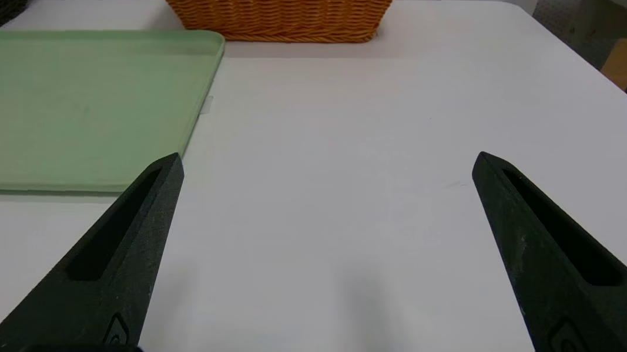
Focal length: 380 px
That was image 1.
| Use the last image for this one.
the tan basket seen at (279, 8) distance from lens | 42cm |
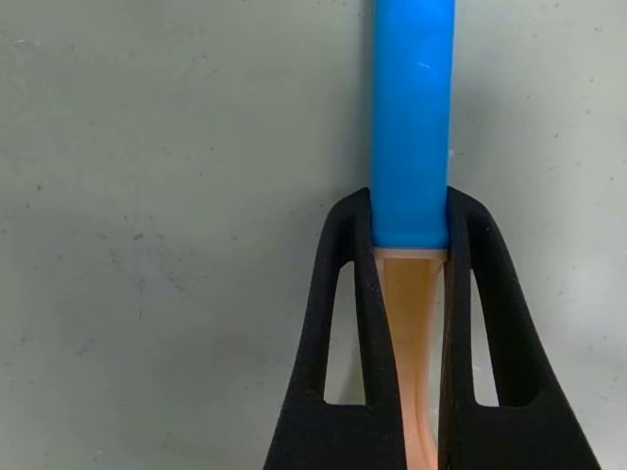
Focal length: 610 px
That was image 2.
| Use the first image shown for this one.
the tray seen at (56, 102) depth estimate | 34cm |
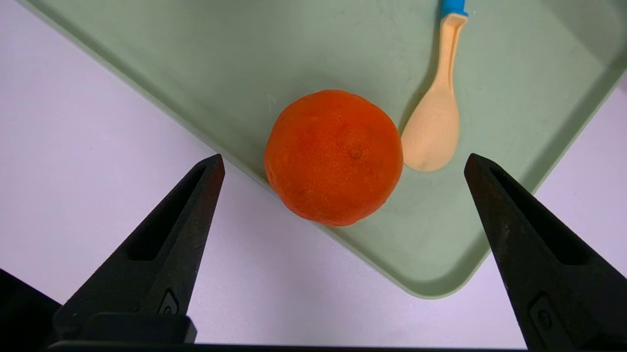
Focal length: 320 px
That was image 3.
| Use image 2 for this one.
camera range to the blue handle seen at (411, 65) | 10cm |
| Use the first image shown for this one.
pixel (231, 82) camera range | 38cm |
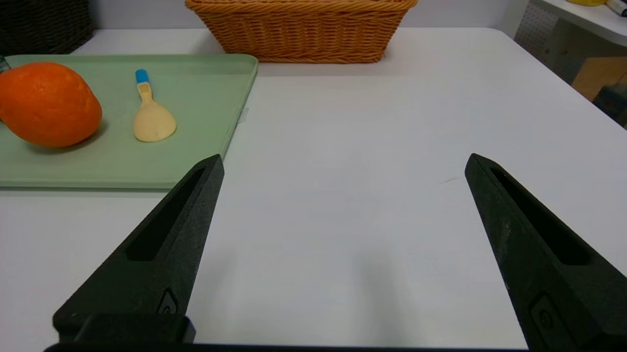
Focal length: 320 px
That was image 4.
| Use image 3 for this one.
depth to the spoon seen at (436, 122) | 21cm |
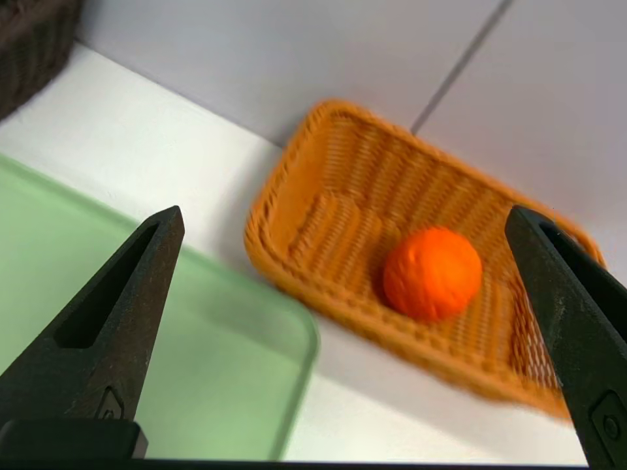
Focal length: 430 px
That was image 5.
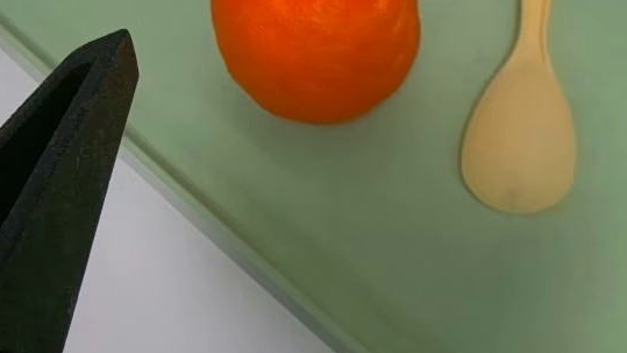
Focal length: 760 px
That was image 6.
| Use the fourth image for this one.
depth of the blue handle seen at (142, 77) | 40cm |
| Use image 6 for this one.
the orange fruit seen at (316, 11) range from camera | 23cm |
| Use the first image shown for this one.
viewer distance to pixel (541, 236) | 9cm |
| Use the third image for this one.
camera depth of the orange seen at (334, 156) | 14cm |
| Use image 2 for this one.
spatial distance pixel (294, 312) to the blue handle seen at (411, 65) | 5cm |
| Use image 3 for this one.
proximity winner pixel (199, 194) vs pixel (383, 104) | pixel (199, 194) |
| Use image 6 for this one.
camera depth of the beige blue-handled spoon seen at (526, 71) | 28cm |
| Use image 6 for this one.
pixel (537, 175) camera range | 27cm |
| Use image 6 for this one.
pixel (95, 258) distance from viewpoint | 28cm |
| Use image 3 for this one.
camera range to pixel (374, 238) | 23cm |
